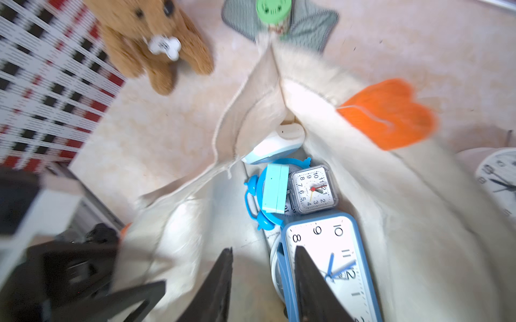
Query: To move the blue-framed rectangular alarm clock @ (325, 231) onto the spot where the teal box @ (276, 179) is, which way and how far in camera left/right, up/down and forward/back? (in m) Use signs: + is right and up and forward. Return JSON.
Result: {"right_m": -0.063, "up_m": 0.064, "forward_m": 0.008}
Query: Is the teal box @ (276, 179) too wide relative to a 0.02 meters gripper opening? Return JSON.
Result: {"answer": true}
